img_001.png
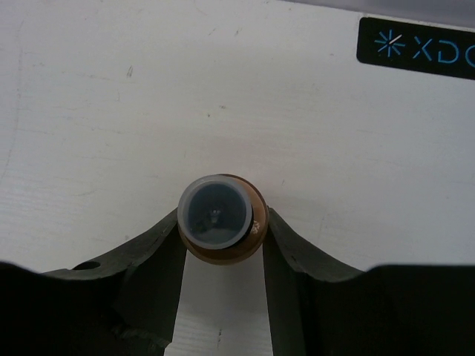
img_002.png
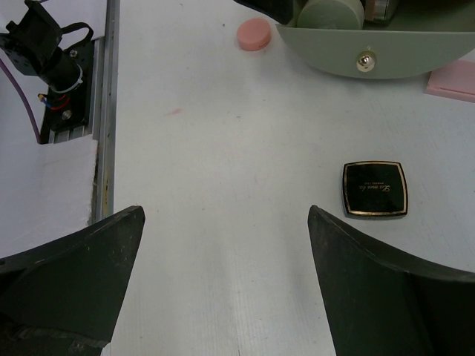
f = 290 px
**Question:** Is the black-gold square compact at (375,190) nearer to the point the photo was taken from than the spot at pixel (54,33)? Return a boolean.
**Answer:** true

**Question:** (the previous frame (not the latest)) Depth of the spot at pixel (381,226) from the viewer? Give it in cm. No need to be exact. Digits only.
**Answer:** 17

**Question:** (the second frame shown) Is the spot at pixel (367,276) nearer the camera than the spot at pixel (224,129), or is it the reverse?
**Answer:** spot at pixel (367,276)

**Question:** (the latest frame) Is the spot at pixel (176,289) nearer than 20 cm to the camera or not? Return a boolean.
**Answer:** false

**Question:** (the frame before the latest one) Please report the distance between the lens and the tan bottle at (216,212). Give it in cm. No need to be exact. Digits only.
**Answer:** 11

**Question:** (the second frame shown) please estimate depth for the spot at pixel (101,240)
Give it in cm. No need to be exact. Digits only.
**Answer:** 10

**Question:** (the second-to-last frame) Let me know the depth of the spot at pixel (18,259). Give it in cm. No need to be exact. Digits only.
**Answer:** 16

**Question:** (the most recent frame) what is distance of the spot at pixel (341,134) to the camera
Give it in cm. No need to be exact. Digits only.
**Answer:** 38

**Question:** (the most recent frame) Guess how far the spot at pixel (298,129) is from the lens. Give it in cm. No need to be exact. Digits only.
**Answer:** 39

